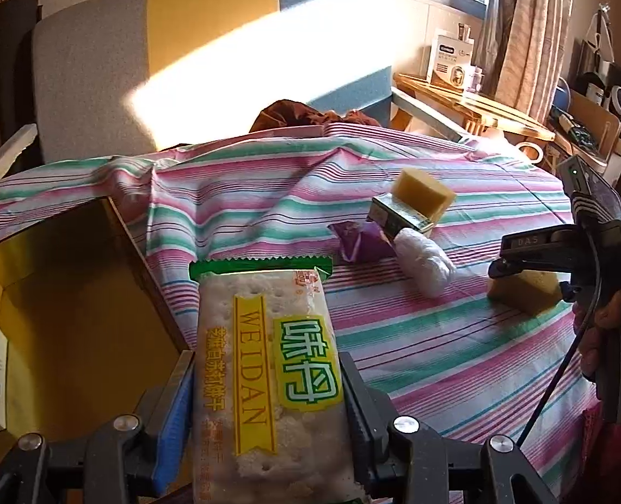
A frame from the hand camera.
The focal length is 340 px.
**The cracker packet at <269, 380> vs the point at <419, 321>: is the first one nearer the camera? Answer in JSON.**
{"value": true}

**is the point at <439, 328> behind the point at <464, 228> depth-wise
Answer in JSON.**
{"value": false}

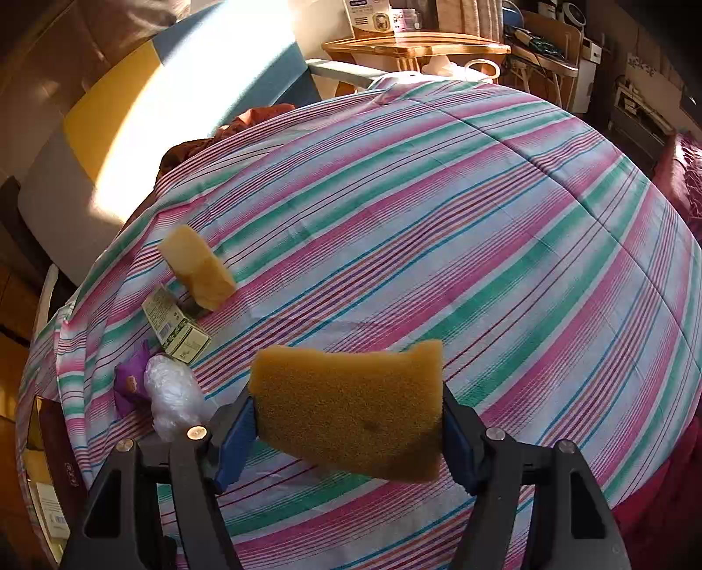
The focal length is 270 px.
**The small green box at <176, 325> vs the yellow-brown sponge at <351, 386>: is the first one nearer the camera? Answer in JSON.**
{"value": false}

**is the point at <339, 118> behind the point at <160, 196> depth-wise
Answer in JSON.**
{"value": true}

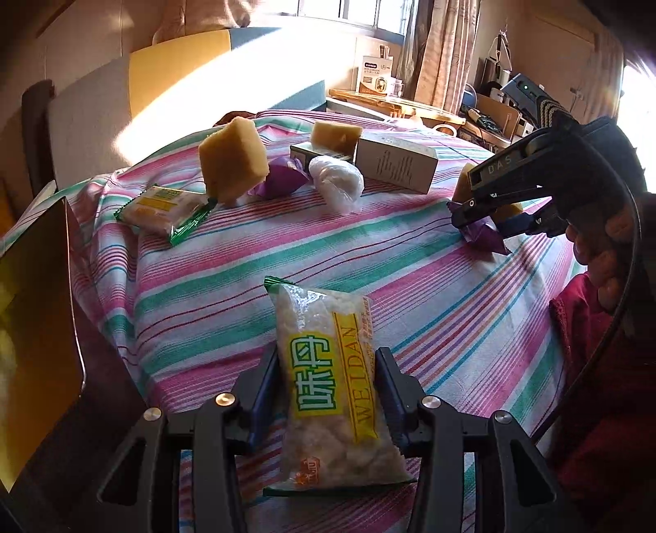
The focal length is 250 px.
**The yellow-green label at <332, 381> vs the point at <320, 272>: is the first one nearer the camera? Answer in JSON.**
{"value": true}

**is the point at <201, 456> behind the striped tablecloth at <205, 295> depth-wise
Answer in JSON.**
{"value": false}

